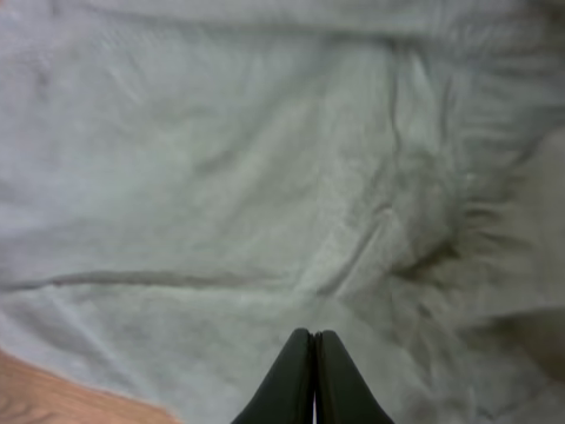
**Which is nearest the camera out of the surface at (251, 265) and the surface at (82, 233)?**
surface at (251, 265)

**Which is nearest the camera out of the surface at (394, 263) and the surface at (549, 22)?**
surface at (549, 22)

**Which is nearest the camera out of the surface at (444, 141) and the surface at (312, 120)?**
surface at (444, 141)

